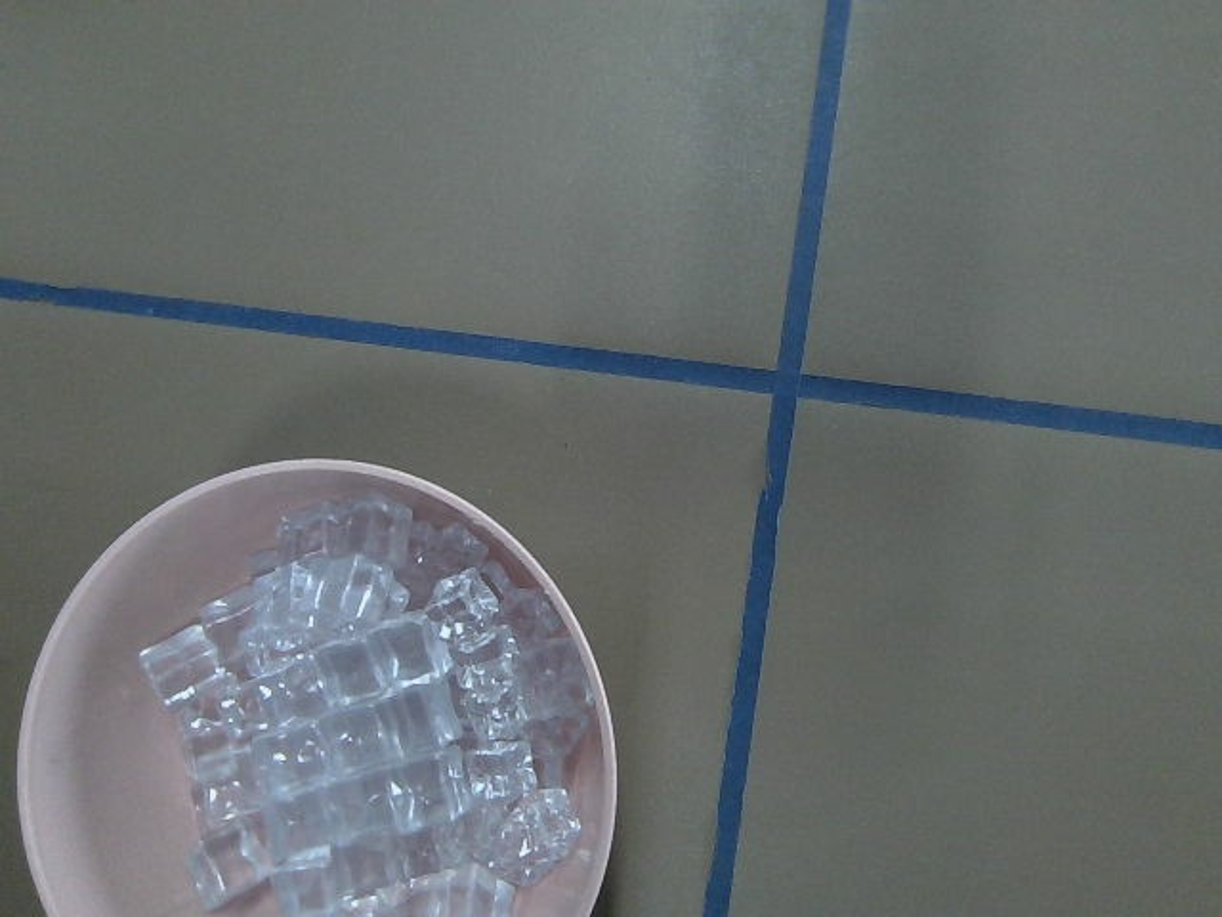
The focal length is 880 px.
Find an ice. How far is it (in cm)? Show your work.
Location: (231, 864)
Opposite edges: (194, 880), (262, 846)
Span in pixels = √((262 − 194)² + (880 − 846)²) = 76 px
Real span ≈ 2.9 cm
Distance = focal length × real span ÷ span in pixels = 880 × 2.9 ÷ 76 = 33.6 cm
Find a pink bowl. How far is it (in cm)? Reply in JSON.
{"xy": [107, 822], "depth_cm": 32.0}
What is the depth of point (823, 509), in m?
0.368
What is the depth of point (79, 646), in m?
0.308
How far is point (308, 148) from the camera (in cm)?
40.4
